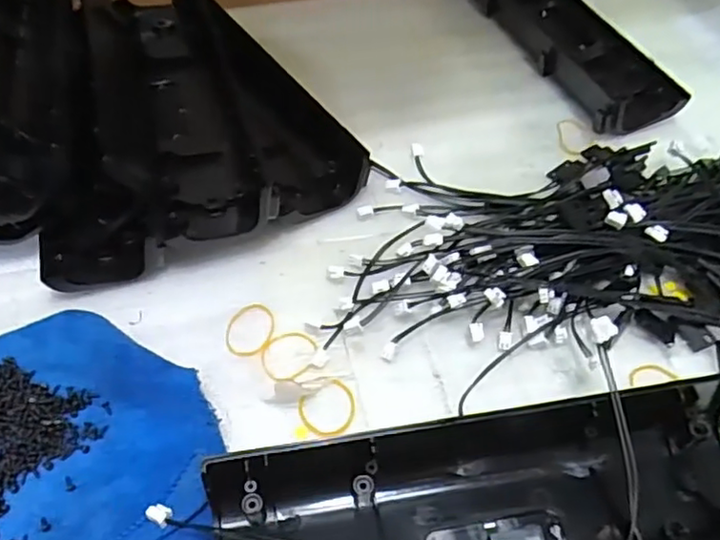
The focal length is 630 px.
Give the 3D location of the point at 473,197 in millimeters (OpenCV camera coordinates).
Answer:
(73, -47, 410)

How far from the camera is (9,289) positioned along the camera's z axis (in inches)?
14.17

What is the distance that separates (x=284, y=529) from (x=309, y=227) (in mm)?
182

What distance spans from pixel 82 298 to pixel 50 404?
71 mm

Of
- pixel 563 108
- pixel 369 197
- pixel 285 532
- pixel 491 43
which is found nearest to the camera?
pixel 285 532

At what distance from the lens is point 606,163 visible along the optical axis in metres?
0.421

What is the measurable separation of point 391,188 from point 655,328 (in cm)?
17.5

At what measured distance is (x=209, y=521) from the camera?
11.11 inches

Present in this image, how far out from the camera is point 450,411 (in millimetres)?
325

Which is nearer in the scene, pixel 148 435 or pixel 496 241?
pixel 148 435

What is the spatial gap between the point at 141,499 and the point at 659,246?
303mm

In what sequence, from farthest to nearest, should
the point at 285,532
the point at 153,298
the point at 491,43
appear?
the point at 491,43 > the point at 153,298 > the point at 285,532

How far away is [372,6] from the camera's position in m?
0.542

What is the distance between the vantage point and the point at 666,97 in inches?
17.83

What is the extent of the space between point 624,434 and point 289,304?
18.3 centimetres

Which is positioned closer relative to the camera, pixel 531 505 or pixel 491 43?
pixel 531 505

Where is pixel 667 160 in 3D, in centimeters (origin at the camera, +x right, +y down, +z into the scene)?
(19.6, -7.0, 41.4)

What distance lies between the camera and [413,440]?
313 millimetres

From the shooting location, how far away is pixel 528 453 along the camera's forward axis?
1.017 ft

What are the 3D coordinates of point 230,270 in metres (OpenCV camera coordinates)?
(-0.079, 0.000, 0.376)

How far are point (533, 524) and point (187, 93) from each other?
1.125ft

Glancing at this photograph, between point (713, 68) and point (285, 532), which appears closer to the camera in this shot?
point (285, 532)

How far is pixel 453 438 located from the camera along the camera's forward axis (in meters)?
0.315
